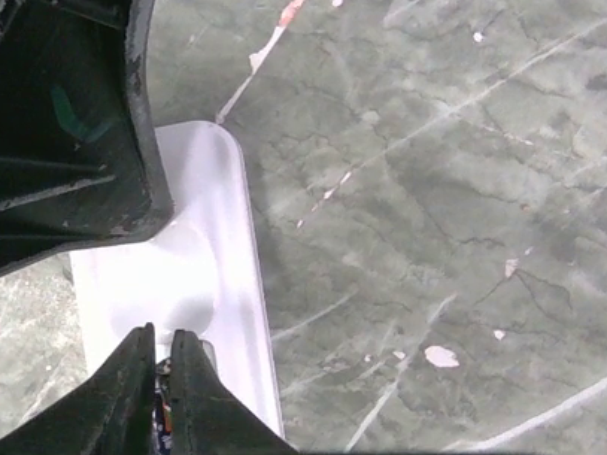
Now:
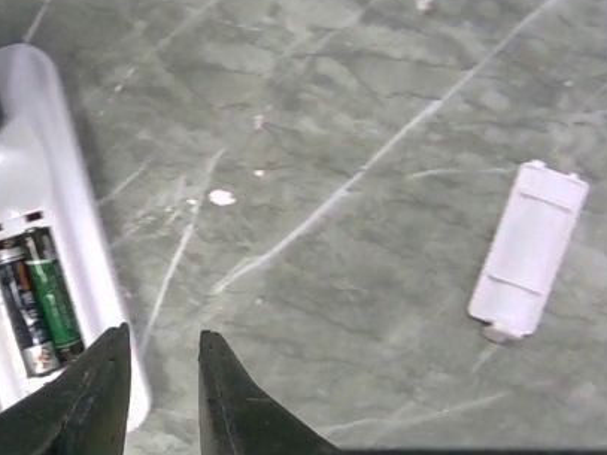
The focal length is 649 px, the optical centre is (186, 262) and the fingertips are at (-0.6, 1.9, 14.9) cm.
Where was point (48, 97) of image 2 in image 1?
[230, 194]
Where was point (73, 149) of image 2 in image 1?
[253, 264]
